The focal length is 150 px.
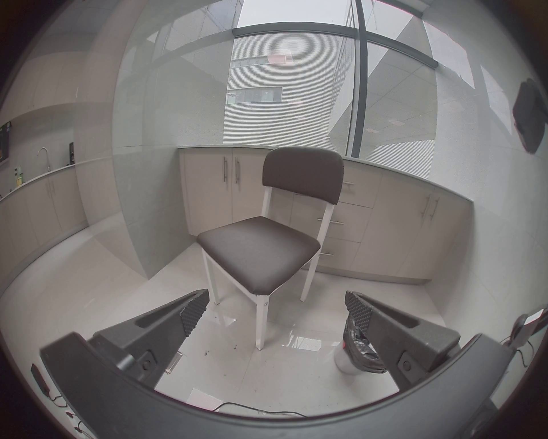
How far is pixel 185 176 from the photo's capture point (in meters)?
0.904

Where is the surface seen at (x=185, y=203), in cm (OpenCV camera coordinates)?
(-66.0, -11.6, 99.2)

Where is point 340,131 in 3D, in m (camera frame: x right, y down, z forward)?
(0.546, -0.720, 1.038)

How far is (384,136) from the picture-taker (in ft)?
3.096

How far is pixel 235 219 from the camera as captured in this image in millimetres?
955

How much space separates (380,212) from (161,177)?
1.307m

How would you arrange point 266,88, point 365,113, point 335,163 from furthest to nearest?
point 266,88 > point 365,113 > point 335,163

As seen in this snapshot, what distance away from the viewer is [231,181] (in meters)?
0.845

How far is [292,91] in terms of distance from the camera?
1.008m

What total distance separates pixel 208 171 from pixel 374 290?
1.377 meters

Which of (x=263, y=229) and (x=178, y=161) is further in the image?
(x=178, y=161)

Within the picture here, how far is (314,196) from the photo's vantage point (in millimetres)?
579

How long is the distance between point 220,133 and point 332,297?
1.620 meters

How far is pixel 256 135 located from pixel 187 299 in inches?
55.57

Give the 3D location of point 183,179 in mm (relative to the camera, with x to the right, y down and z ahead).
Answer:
(-637, -278, 917)

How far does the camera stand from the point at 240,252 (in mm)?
463

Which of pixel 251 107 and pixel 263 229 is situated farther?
pixel 251 107

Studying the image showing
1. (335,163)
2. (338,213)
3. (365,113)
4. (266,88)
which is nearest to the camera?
(335,163)

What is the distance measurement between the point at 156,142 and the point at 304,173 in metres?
0.850

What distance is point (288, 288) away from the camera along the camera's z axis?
0.881m

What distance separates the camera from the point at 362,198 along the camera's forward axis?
710mm

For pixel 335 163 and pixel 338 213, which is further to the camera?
pixel 338 213

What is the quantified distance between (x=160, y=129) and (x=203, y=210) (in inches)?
23.43
